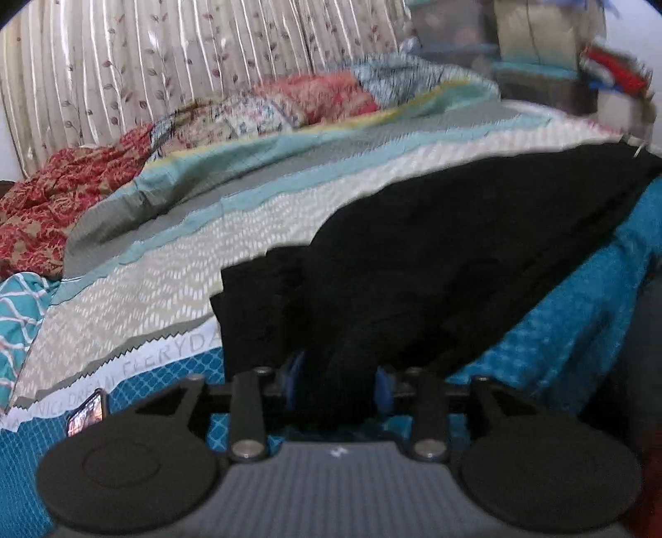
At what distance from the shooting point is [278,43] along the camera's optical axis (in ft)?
3.450

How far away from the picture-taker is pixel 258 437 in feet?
0.202

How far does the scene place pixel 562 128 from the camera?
1.717 ft

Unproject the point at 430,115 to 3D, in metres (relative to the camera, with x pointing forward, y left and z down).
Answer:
(0.740, -0.256, -0.471)

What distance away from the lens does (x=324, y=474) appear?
2.04 inches

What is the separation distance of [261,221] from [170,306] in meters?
0.194

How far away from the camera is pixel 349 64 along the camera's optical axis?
0.844 meters

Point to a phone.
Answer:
(85, 416)

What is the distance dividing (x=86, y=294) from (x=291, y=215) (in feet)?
1.342

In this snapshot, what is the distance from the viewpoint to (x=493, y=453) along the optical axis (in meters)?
0.053

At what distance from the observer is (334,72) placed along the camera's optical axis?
778mm

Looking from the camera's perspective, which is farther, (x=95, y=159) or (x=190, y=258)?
(x=95, y=159)

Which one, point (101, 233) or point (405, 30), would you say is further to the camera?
point (405, 30)

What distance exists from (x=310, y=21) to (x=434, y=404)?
1.576 meters

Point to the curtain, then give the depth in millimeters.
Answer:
(166, 62), 883 millimeters

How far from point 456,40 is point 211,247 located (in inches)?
52.73

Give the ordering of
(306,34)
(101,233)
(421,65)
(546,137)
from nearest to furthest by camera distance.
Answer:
(546,137) < (101,233) < (421,65) < (306,34)

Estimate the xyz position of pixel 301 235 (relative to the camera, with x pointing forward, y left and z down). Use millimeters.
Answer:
(383, 48, -61)

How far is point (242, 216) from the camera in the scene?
47.8 centimetres
